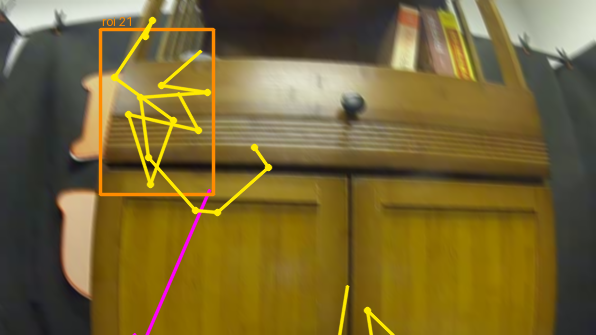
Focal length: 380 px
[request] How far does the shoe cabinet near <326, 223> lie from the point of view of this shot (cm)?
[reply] 37.8
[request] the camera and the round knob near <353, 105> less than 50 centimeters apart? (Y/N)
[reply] Y.
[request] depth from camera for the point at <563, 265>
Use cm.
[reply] 85.8
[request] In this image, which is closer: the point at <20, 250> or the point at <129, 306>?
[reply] point at <129, 306>
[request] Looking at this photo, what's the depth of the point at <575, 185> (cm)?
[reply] 93.8
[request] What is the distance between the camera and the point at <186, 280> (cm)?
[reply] 35.0
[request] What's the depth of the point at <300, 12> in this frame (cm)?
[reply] 83.7
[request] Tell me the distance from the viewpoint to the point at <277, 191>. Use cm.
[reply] 38.2
